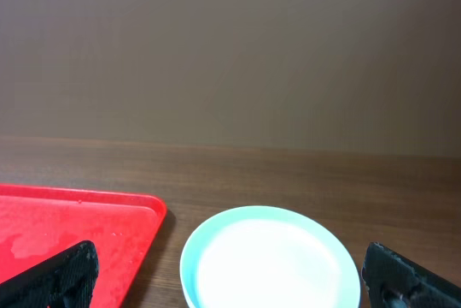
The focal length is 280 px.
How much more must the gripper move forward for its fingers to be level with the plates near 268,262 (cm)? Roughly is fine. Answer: Around 16 cm
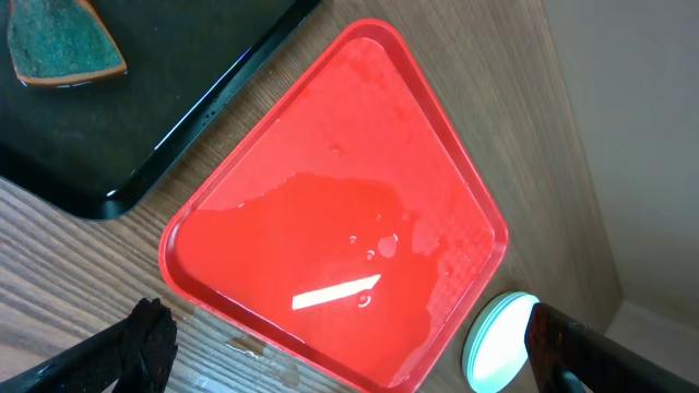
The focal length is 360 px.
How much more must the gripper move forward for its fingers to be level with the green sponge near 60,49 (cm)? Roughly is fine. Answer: Around 14 cm
